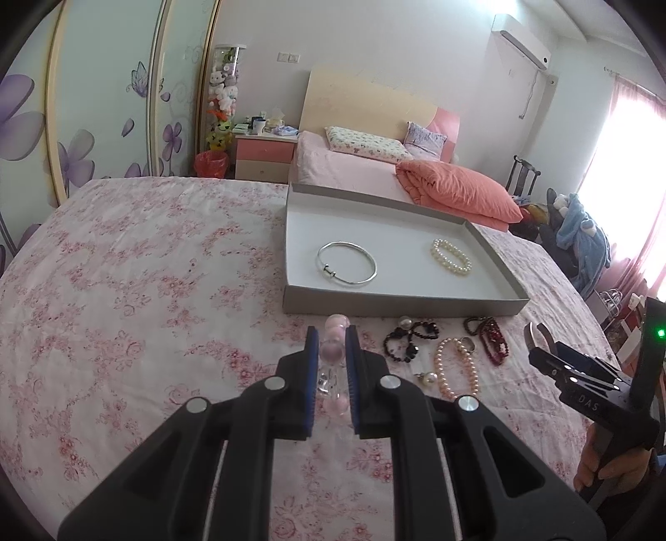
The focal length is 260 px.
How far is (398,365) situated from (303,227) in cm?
20.3

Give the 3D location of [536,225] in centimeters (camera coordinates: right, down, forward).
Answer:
(187.1, -41.9, 176.0)

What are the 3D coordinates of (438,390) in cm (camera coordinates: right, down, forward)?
(9.3, 10.3, 19.3)

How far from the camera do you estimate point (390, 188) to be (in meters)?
1.367

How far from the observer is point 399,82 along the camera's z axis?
1716 millimetres

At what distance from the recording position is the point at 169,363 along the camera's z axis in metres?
0.155

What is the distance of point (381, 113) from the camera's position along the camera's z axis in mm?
1850

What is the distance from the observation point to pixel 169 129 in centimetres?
119.7

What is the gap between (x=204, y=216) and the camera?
0.300m

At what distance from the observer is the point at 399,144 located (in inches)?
74.87

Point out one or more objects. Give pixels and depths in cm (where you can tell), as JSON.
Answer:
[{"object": "white pearl bracelet", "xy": [451, 256]}, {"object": "pink bead bracelet", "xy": [333, 352]}, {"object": "silver bangle", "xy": [346, 263]}, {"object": "grey tray", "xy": [400, 302], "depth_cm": 22.5}]

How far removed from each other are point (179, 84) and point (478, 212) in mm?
1983

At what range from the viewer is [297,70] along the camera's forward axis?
1570 mm

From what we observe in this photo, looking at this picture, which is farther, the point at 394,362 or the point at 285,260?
the point at 285,260

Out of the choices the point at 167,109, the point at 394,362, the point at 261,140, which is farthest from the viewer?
the point at 261,140

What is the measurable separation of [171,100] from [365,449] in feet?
5.958

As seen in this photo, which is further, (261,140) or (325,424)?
(261,140)

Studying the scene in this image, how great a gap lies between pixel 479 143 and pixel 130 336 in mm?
3027
